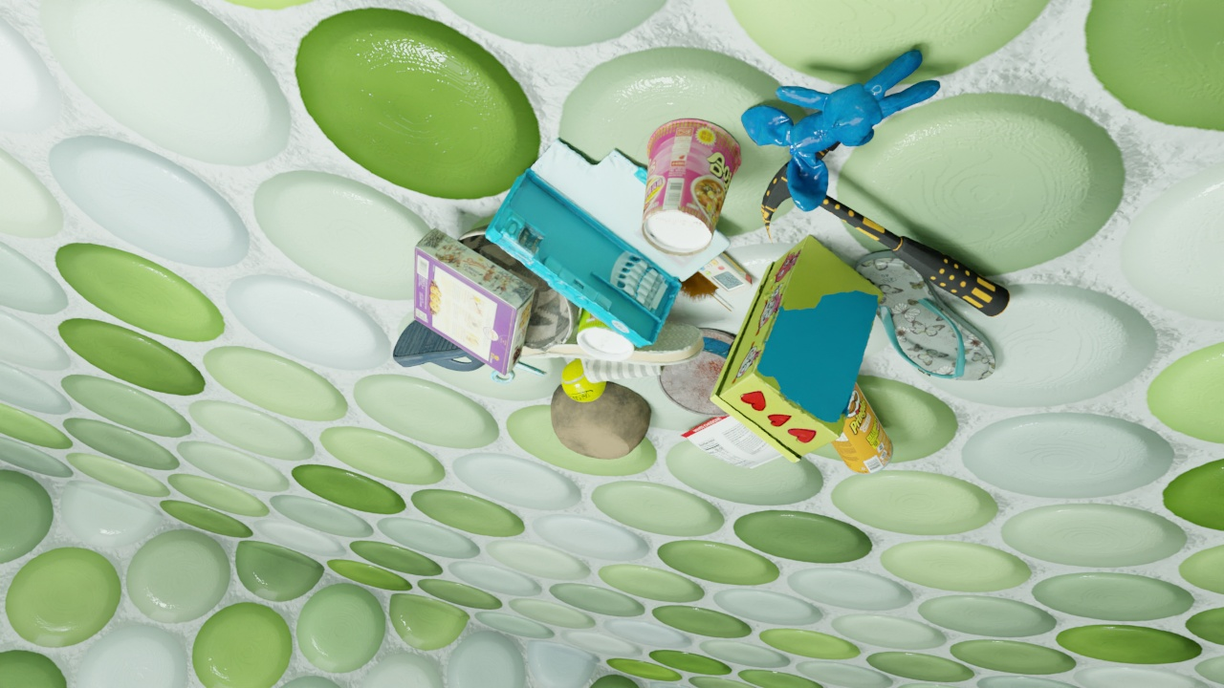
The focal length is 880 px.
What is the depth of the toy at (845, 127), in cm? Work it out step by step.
Edges: (787, 189), (939, 84)
Physical size parallel to the image plane ≈ 16.4 cm
Size in pixels = √((939 - 787)² + (189 - 84)²) = 185 px
Depth = focal length × physical size / size in pixels = 880 × 16.4 / 185 = 78.0 cm
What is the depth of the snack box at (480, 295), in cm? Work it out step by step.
Edges: (413, 267), (526, 333)
Physical size parallel to the image plane ≈ 15.8 cm
Size in pixels = √((526 - 413)² + (333 - 267)²) = 131 px
Depth = focal length × physical size / size in pixels = 880 × 15.8 / 131 = 106.1 cm
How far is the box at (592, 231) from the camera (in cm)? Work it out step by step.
Edges: (518, 176), (676, 297)
Physical size parallel to the image plane ≈ 22.1 cm
Size in pixels = √((676 - 518)² + (297 - 176)²) = 199 px
Depth = focal length × physical size / size in pixels = 880 × 22.1 / 199 = 97.7 cm
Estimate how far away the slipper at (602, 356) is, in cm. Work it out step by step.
Edges: (523, 358), (703, 349)
Physical size parallel to the image plane ≈ 23.8 cm
Size in pixels = √((703 - 523)² + (358 - 349)²) = 180 px
Depth = focal length × physical size / size in pixels = 880 × 23.8 / 180 = 116.4 cm
